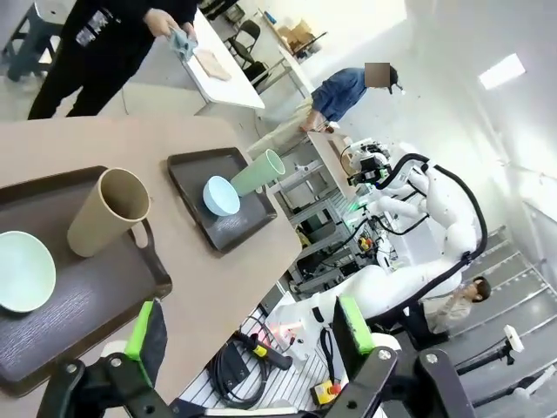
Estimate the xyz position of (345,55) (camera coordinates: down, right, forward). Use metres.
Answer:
(-1.668, 0.745, 3.010)

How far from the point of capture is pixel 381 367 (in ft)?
0.272

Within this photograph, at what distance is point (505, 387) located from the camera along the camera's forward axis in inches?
86.23

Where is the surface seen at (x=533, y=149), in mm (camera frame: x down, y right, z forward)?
(-604, 2450, 2239)

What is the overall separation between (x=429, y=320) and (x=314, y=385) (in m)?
1.998

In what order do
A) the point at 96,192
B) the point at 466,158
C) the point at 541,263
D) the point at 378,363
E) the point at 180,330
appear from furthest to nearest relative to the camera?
the point at 466,158 > the point at 541,263 > the point at 180,330 > the point at 96,192 > the point at 378,363

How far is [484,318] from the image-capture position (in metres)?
3.363

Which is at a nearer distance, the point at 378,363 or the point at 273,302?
the point at 378,363

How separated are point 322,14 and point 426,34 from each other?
1325 millimetres

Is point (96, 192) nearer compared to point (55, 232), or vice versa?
point (96, 192)

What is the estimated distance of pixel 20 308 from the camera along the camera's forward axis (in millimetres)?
301

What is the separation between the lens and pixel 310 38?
3.219 m

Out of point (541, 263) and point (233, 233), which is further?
point (541, 263)

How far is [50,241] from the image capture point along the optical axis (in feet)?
1.395

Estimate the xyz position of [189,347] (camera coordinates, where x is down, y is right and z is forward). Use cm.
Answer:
(26.2, -16.9, 56.7)

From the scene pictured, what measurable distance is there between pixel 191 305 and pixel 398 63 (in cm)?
470.9

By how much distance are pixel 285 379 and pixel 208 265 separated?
0.519m

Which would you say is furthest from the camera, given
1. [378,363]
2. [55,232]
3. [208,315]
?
[208,315]

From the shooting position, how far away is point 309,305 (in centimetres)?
104.3

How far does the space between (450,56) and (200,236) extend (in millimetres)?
3642

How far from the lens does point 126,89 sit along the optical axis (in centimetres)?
221.3

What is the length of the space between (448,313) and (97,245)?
2.876 m

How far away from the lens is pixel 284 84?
3.418 meters
